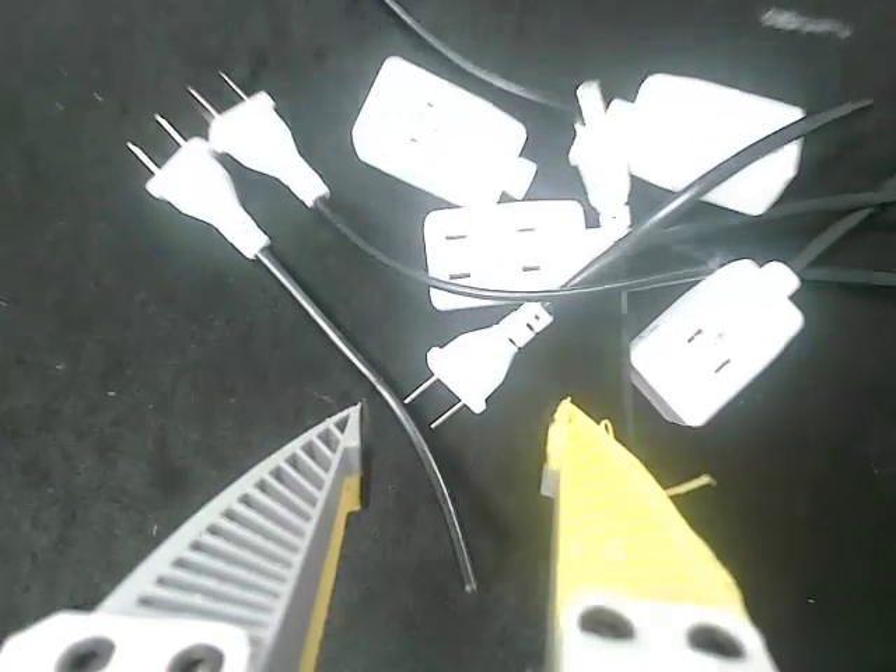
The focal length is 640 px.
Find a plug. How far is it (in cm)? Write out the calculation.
Position in the image: (191, 181)
Endpoints: (185, 213), (218, 163)
Apparent span = sqrt((218 - 185)^2 + (213 - 163)^2) = 60 px
Actual span: about 2.0 cm
Distance = focal length * actual span / apparent span = 640 * 2.0 / 60 = 21.3 cm
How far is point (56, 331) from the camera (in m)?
0.22
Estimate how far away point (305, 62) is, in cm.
21.4
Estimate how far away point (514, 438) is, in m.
0.20
